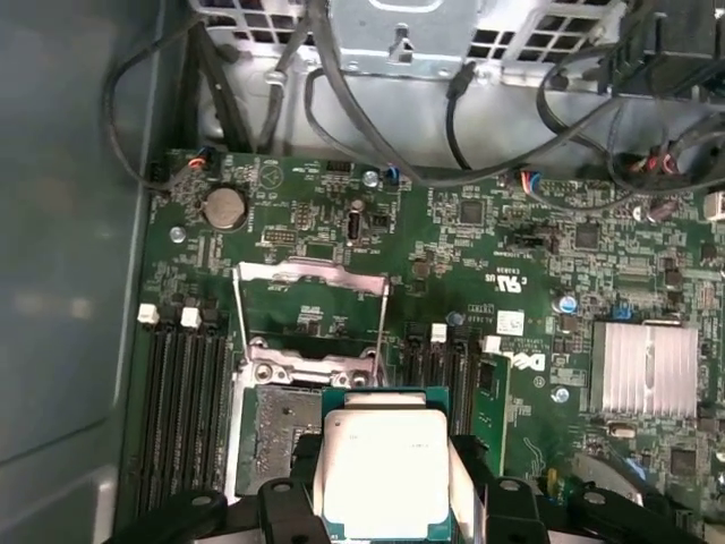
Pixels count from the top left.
Distance of the spot at pixel (x=657, y=130) relative to the spot at pixel (x=426, y=473)?
[1] 14 inches [2] 8 inches
Answer: [2]
In this picture, how far from the camera is the spot at pixel (x=426, y=473)?
[1] 10 inches [2] 25 inches [3] 6 inches [4] 15 inches
Answer: [3]
The spot at pixel (x=638, y=94): more than 10 inches from the lens or not?
[1] Yes [2] No
Answer: [2]
What is the distance between the camera and the spot at pixel (x=224, y=95)?
[1] 9 inches [2] 2 inches [3] 6 inches [4] 4 inches
Answer: [1]
Checking: how far is the spot at pixel (x=683, y=263) from my camera right now?
[1] 5 inches [2] 9 inches [3] 14 inches
Answer: [2]
depth from camera for the spot at pixel (x=657, y=130)
[1] 2 inches [2] 19 inches [3] 9 inches [4] 4 inches
Answer: [3]
In this picture, how far from the camera is the spot at pixel (x=510, y=441)?
[1] 18 inches [2] 39 inches [3] 9 inches
Answer: [3]
